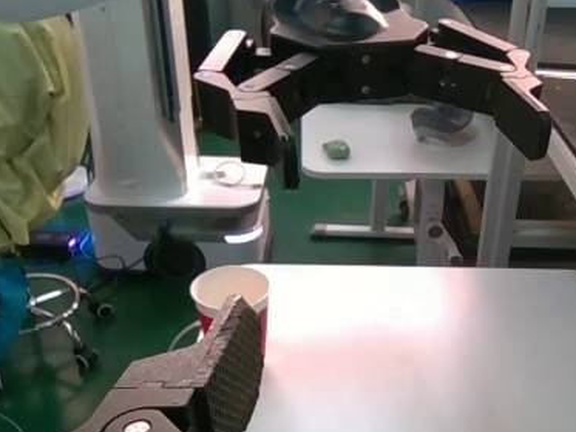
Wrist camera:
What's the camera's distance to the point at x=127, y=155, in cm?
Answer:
227.2
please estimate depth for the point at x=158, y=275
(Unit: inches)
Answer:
93.3
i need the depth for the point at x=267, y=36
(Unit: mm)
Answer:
333
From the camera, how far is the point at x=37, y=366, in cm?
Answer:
197.1
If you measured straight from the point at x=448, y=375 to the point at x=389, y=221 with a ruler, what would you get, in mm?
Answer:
1942
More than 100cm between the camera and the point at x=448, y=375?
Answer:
Nope.
